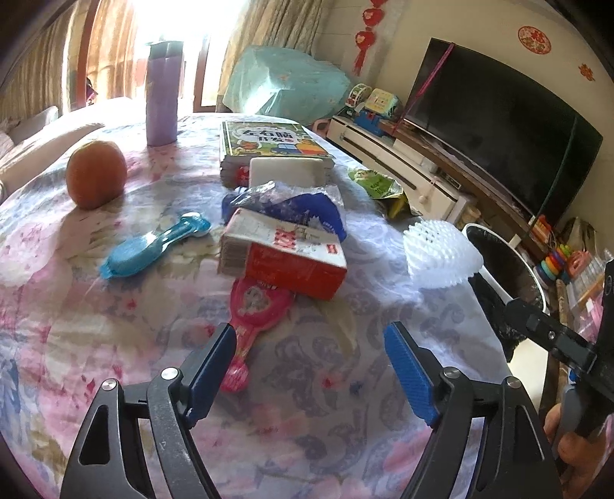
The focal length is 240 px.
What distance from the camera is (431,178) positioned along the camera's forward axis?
1055 millimetres

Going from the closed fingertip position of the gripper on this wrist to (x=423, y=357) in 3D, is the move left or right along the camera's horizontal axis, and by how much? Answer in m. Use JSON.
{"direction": "right", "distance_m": 0.047}

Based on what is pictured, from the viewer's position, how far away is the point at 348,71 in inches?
57.33

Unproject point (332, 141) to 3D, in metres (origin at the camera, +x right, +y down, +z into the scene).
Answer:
(0.192, -0.874, 1.559)

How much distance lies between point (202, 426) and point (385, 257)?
22.5 cm

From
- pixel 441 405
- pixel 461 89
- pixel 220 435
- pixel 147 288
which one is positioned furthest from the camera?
pixel 461 89

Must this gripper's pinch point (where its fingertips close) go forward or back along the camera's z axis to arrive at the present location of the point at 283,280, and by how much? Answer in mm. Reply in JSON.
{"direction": "forward", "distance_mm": 39}

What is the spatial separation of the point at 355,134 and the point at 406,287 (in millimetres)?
1433

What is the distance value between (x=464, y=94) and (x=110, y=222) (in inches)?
60.36

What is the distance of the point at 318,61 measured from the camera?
1.496 m

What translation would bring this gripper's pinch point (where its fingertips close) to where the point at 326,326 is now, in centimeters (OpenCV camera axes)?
(1.6, 1.5, 4.5)

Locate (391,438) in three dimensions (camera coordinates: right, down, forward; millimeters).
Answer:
(60, 123, 122)

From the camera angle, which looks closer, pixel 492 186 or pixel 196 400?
pixel 196 400

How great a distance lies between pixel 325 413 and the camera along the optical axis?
0.131 meters

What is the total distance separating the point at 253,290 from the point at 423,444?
0.176 m

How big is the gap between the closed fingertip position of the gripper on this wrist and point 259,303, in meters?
0.045

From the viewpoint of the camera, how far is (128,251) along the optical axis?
6.22 inches

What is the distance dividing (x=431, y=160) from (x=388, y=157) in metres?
0.272

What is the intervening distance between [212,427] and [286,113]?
1690 mm

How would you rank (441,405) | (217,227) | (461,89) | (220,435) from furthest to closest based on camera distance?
(461,89) → (217,227) → (220,435) → (441,405)

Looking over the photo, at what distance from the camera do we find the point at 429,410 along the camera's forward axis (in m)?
0.060

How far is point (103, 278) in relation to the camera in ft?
0.489

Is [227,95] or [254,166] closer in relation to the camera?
[254,166]

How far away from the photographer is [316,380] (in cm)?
14.5

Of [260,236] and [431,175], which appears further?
[431,175]

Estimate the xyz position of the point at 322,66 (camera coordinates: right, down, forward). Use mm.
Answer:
(138, -1560, 1418)

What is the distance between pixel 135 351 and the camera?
123 mm
